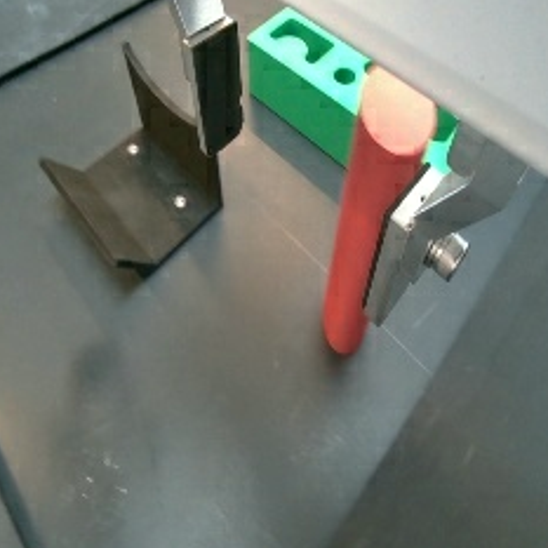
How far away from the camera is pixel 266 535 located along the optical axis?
0.748ft

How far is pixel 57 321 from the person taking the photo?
11.49 inches

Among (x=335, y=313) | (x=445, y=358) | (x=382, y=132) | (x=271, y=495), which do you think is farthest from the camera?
(x=445, y=358)

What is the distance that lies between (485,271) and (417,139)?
0.657 ft

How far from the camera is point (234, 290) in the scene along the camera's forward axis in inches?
12.02

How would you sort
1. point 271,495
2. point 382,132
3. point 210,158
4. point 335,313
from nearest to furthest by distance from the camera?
point 382,132, point 271,495, point 335,313, point 210,158

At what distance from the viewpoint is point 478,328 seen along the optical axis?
27.1cm

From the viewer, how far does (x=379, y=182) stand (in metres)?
0.172

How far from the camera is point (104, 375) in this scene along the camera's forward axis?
0.894ft

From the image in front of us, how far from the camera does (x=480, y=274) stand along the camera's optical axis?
31.4cm

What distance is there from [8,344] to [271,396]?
20.7cm

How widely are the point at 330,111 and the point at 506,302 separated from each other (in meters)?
0.193

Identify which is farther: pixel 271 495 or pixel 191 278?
pixel 191 278

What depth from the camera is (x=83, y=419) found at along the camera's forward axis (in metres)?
0.258

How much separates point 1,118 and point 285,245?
0.334 meters

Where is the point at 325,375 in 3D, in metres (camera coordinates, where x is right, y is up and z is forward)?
(0.039, -0.057, 0.274)

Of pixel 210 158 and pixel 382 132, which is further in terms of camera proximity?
pixel 210 158

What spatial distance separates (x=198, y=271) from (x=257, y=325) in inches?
2.53

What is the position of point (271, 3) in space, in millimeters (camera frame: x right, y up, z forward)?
(-3, 281, 506)

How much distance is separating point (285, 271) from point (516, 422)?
0.589 feet

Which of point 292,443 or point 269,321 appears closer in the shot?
point 292,443

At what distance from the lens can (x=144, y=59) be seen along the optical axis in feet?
1.463

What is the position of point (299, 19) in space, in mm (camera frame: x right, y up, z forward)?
(28, 205, 394)
